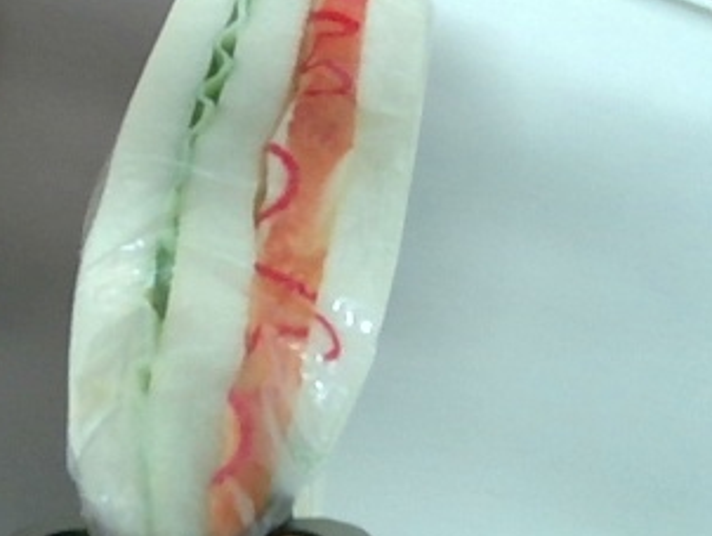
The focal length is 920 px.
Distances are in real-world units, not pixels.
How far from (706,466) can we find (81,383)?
283mm

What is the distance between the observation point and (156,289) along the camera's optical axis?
0.137 metres

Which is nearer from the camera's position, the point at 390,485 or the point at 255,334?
the point at 255,334

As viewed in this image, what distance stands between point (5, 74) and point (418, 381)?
179 mm

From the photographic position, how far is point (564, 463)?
352 millimetres

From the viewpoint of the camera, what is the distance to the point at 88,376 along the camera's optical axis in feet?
0.425

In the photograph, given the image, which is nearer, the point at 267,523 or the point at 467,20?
the point at 267,523

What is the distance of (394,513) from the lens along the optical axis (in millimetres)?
360

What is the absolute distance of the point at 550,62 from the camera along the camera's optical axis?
0.294 metres

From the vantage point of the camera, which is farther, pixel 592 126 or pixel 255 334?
pixel 592 126

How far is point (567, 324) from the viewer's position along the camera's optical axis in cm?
33.0

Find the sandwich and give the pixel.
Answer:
[248, 291]

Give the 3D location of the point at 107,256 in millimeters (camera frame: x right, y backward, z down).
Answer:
(-38, -138, -2)

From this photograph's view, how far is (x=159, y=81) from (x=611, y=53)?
7.17 inches

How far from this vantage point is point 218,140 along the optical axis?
150 mm

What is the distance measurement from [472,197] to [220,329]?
190 mm

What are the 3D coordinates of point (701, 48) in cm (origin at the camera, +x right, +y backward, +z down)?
(10.9, -29.3, -7.0)

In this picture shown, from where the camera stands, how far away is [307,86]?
15.7cm
